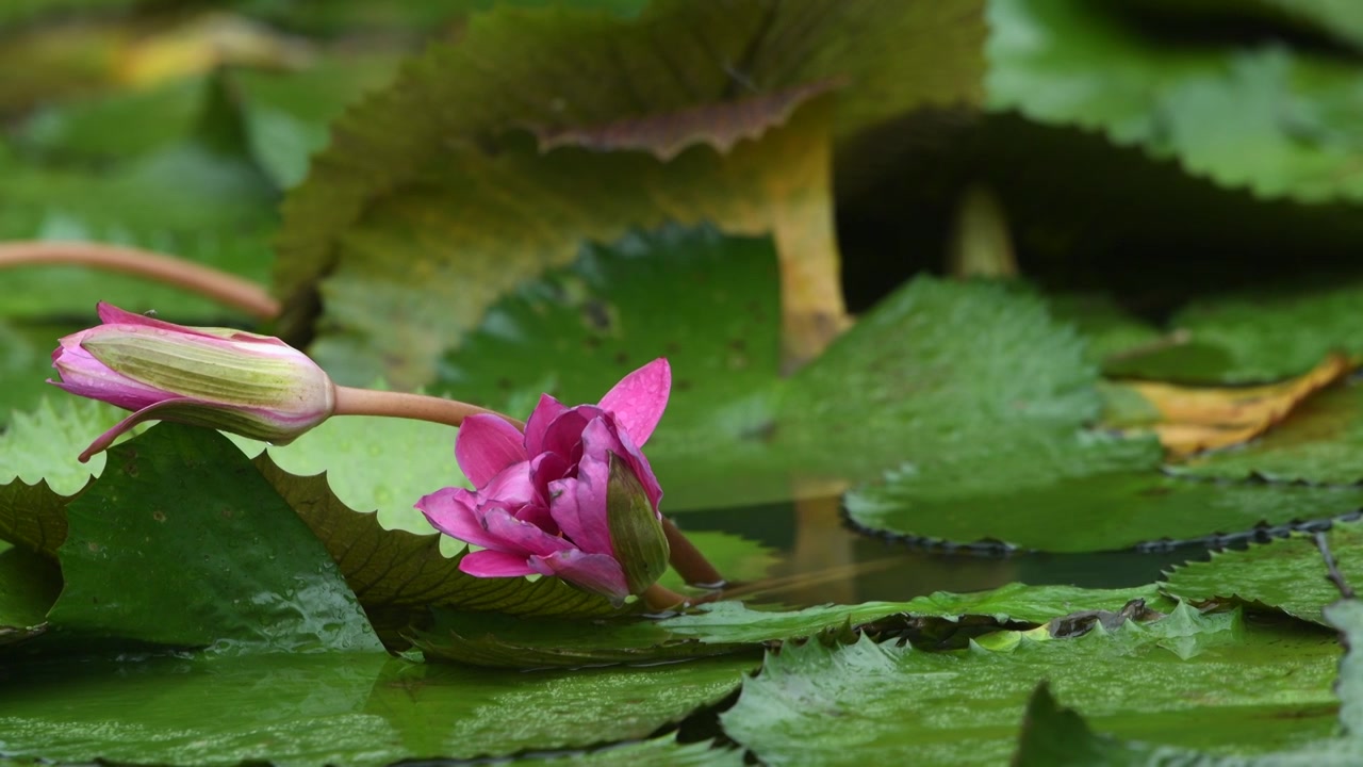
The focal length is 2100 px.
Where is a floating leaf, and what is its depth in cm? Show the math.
Pixel: (750, 627)
Endpoints: (423, 650), (1164, 601)
Span in pixels = √((1164 - 423)² + (650 - 601)²) = 743 px
True span ≈ 18.8 cm
Depth = focal length × true span / span in pixels = 2100 × 18.8 / 743 = 53.1 cm
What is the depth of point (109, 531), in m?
0.516
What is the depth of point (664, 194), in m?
0.847
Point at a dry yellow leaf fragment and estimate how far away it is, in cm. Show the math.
Pixel: (1228, 407)
Endpoints: (1152, 426), (1348, 369)
Span in pixels = √((1348 - 1152)² + (426 - 369)²) = 204 px
True span ≈ 7.6 cm
Depth = focal length × true span / span in pixels = 2100 × 7.6 / 204 = 78.2 cm
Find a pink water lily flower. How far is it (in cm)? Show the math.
Pixel: (194, 378)
Endpoints: (52, 357), (332, 401)
Span in pixels = √((332 - 52)² + (401 - 357)²) = 283 px
True span ≈ 6.8 cm
Depth = focal length × true span / span in pixels = 2100 × 6.8 / 283 = 50.5 cm
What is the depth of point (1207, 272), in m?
1.024
